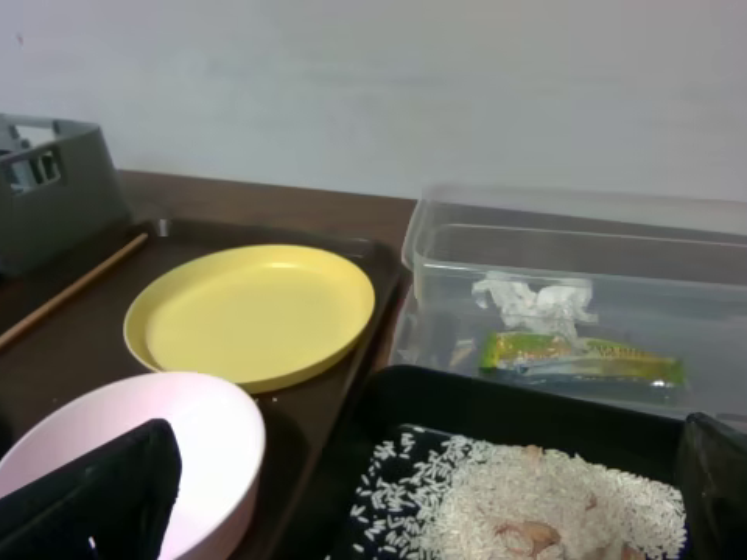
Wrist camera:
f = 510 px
In which lateral direction, left or right, does the plate at (252, 316) sit relative to the gripper?
A. right
B. left
Answer:
B
How far ahead of the fingertips, along the gripper's axis, is the plate at (252, 316)?
A. 7.8 centimetres
B. 53.0 centimetres
C. 28.0 centimetres
D. 14.8 centimetres
Answer:
C
